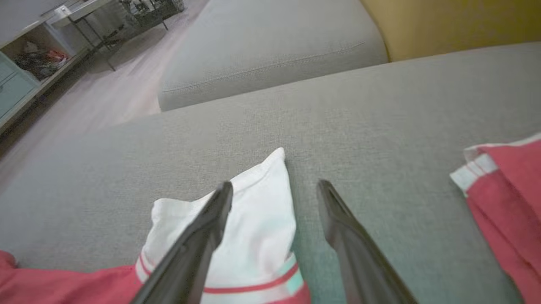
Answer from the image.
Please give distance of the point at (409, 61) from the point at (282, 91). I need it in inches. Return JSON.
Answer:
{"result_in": 7.1}
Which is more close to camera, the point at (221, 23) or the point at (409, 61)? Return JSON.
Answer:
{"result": "point at (409, 61)"}
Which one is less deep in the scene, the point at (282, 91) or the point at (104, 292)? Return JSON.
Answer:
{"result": "point at (104, 292)"}
